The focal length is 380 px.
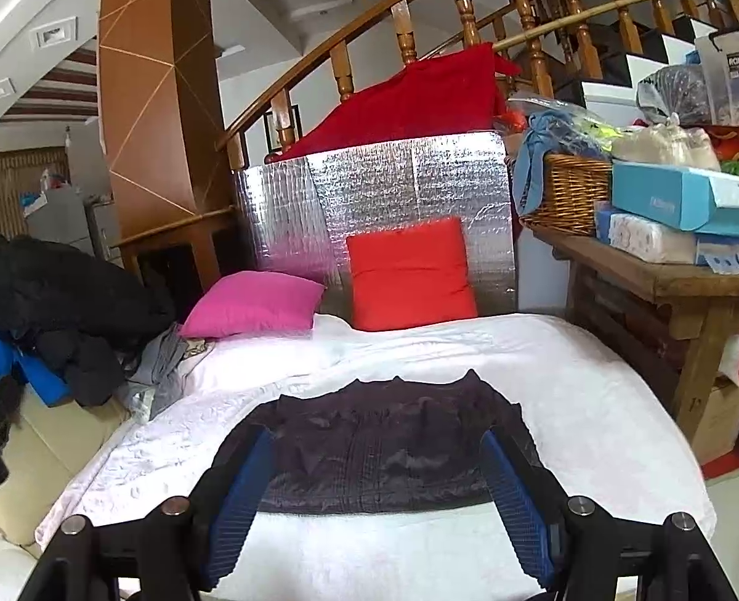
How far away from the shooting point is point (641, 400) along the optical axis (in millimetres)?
600

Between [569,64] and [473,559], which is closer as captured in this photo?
[473,559]

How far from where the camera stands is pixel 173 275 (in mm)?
1255

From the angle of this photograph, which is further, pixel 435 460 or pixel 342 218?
pixel 342 218

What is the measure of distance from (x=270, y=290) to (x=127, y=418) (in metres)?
0.565

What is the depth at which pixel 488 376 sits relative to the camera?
78.0 centimetres

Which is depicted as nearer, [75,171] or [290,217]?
[290,217]

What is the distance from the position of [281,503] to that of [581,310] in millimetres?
1303

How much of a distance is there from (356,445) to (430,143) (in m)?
1.056

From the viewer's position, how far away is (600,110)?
1.150 m

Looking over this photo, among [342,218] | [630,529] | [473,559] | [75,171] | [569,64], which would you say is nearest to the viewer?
[630,529]

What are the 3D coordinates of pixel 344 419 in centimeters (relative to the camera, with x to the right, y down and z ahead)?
(-4.4, 20.7, 63.8)

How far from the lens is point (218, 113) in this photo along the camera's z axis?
136.3 centimetres

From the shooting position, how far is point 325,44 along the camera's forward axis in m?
1.203

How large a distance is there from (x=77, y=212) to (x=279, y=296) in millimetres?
4205

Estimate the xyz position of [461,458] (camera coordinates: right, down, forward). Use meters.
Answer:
(0.133, 0.226, 0.498)

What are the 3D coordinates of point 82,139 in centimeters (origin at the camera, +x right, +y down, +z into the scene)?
(-403.8, -236.6, 384.8)

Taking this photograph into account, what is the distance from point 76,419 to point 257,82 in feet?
15.549

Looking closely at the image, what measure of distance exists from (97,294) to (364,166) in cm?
95.8

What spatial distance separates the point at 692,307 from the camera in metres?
0.565

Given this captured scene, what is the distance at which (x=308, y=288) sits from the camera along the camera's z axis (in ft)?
3.868

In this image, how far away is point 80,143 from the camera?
12.594ft

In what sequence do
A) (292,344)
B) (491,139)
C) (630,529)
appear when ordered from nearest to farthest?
1. (630,529)
2. (292,344)
3. (491,139)
